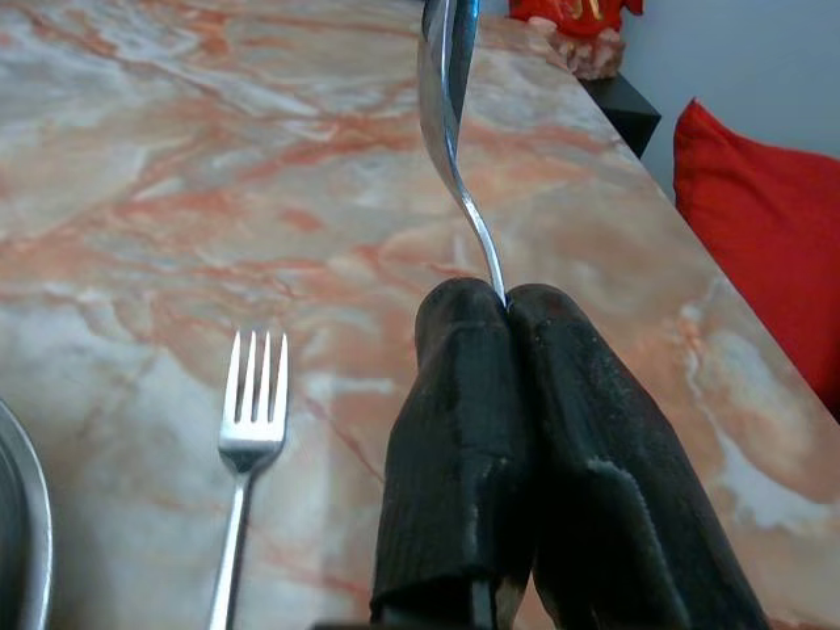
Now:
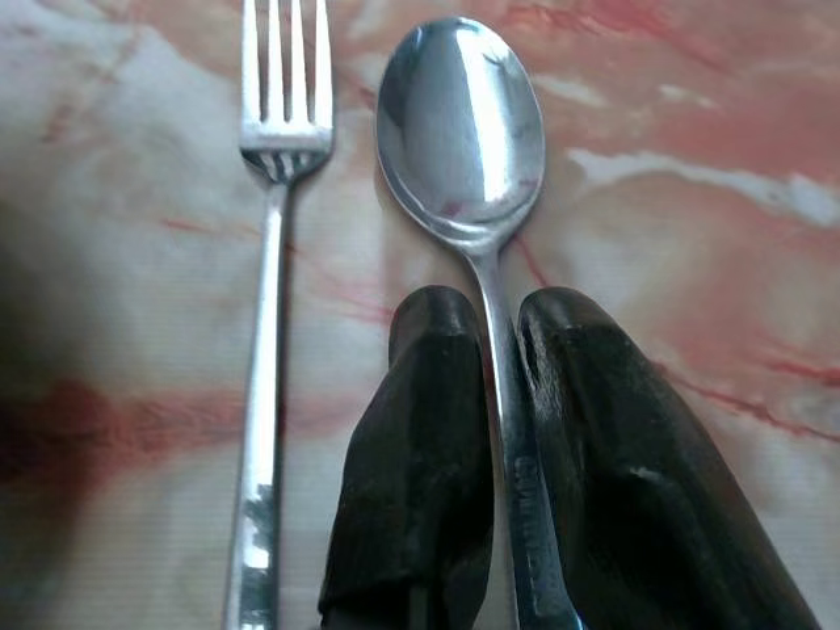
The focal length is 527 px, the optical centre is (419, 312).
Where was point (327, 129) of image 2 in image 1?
[279, 433]
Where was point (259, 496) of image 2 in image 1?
out of view
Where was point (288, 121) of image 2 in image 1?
[253, 422]
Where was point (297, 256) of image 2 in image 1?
[250, 529]
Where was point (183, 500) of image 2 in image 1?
out of view
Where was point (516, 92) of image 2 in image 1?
hidden
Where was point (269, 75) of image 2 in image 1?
[245, 387]
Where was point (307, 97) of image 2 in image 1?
[269, 405]
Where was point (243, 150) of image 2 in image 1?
[220, 446]
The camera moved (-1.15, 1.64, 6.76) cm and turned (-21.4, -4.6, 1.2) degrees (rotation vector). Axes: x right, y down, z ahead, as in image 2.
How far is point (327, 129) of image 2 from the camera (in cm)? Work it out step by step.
Same point in image 1: (279, 433)
Lens distortion: small
Corrected for the turn = (279, 433) rotated by (21.4, 4.6, -1.2) degrees = (326, 235)
Shift in y = 235 − 129 = 106 px
Pixels from centre = 235 − 312 = -77 px
Depth = (focal length × move down − pixels from centre × move ahead) ÷ shift = (527 × 1.64 − (-77) × 6.76) ÷ 106 = (864.28 − (-520.52)) ÷ 106 = 1384.8 ÷ 106 = 13.1 cm
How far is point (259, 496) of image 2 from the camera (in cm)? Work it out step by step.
Same point in image 1: out of view, so can't triangulate
Estimated depth ≈ 9.5 cm
